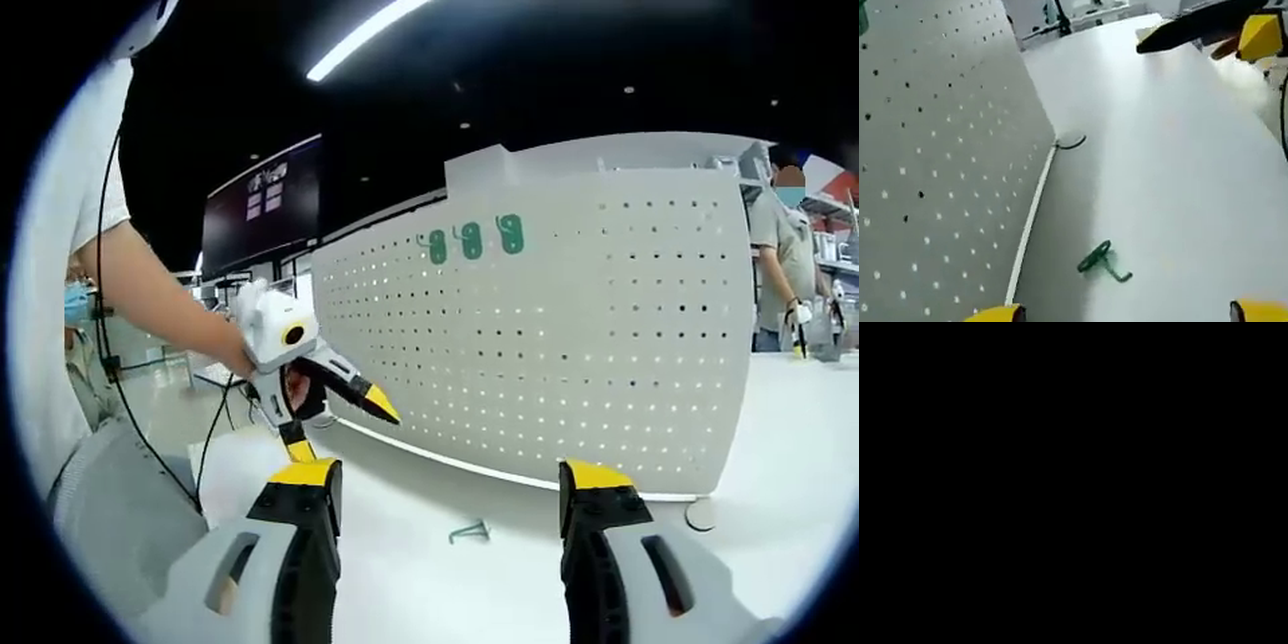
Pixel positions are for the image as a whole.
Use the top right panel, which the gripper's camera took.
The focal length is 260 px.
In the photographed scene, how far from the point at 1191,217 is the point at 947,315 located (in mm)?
258

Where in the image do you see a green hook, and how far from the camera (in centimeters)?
(1101,261), 25.7 centimeters

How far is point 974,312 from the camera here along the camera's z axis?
205 mm

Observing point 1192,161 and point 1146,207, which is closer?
point 1146,207

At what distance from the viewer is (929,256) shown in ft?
0.595

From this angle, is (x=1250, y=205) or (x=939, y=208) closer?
(x=939, y=208)

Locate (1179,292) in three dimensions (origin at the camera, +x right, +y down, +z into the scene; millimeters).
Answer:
(90, 116, 198)

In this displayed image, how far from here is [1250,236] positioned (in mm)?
208

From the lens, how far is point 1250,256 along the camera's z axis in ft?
0.629

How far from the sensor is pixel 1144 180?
33.0 cm

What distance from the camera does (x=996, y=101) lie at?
326 mm

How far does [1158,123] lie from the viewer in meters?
0.427

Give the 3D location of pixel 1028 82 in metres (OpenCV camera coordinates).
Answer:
(-0.079, -0.129, 0.422)

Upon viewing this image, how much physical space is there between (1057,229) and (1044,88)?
60.9 cm

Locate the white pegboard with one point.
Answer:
(873, 216)

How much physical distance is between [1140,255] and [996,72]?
0.943 ft

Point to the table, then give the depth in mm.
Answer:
[1196,205], 266 mm

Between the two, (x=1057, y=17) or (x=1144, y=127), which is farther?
(x=1057, y=17)

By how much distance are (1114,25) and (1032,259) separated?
64.41 inches

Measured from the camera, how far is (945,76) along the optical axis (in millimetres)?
239
